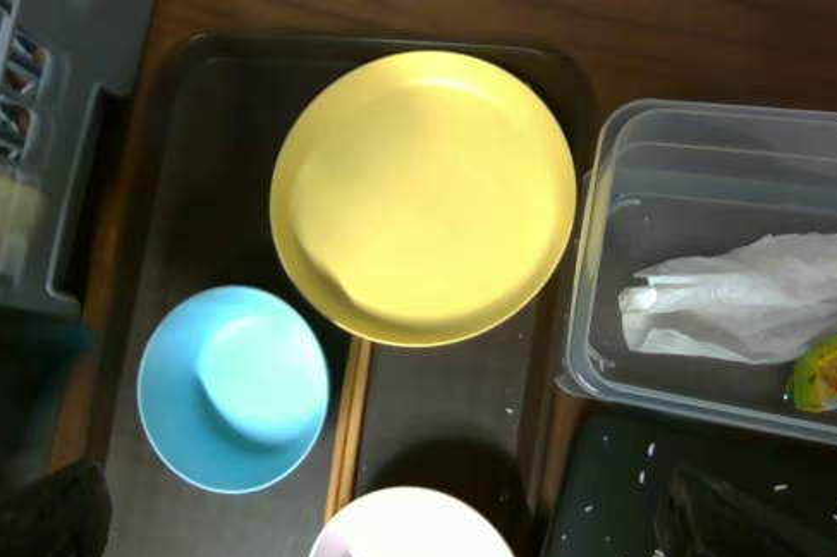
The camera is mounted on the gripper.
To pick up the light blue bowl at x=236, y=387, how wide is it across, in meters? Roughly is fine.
0.12
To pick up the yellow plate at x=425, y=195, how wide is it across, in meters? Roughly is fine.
0.19
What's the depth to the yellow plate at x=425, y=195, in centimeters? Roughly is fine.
36
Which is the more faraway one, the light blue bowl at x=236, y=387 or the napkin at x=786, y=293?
light blue bowl
